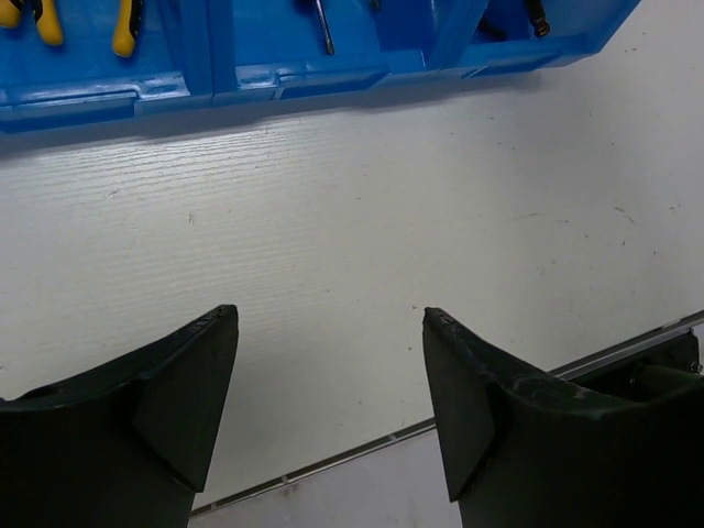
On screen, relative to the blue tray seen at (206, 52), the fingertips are lower.
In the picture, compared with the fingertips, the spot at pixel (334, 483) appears lower.
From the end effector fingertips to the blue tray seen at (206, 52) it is 155 mm.
